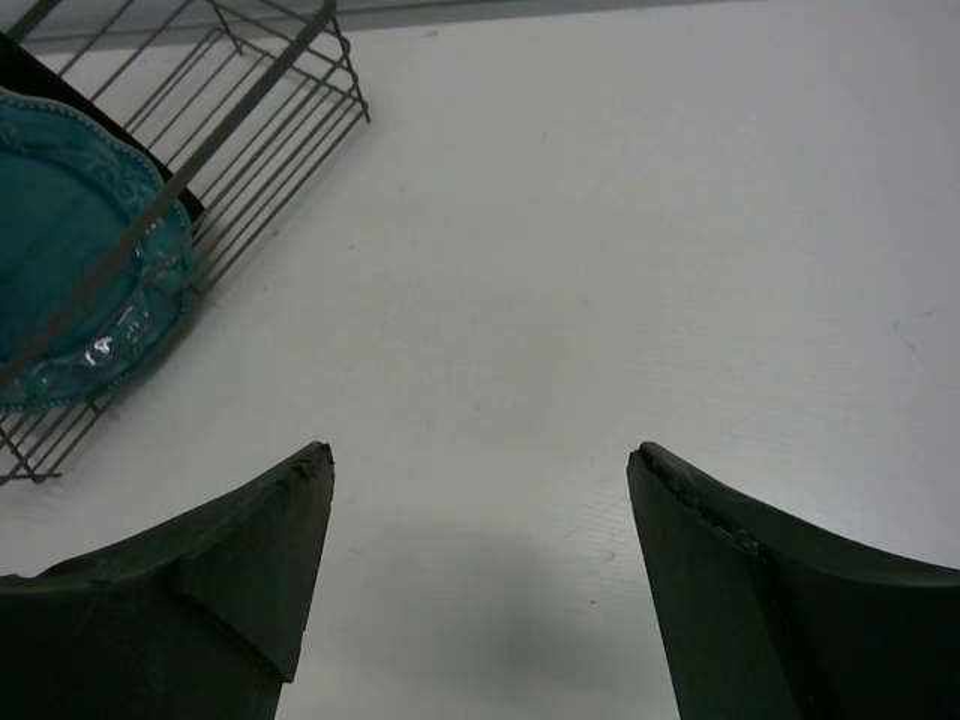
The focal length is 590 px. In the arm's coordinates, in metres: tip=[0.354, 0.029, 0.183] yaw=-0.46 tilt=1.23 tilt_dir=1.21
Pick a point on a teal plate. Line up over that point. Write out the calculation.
Teal plate: at (75, 186)
Going straight down, the gripper lands at: (576, 532)
Error right in the picture ≈ -0.279 m
Error up in the picture ≈ 0.203 m
Picture right, in the arm's axes = (cos(yaw), sin(yaw)) = (cos(-0.46), sin(-0.46)) = (0.896, -0.444)
Picture up, in the arm's axes = (-sin(yaw), cos(yaw)) = (0.444, 0.896)
Move = error right * picture right + error up * picture up = -0.279 * (0.896, -0.444) + 0.203 * (0.444, 0.896) = (-0.160, 0.306) m
New position = tip + move = (0.354, 0.029) + (-0.160, 0.306) = (0.194, 0.335) m
Length of the move = sqrt((-0.160)^2 + 0.306^2) = 0.345 m
Lined up before the move (within 0.02 m)? 0.345 >= 0.02, so no
